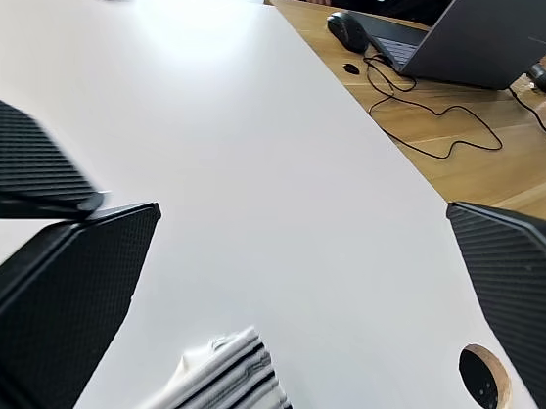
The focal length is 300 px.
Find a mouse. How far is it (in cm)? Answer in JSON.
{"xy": [346, 31], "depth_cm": 53.0}
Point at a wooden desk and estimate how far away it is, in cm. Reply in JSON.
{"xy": [505, 184], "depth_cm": 44.5}
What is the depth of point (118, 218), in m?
0.07
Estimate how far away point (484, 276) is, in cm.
7.8
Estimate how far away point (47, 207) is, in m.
0.07
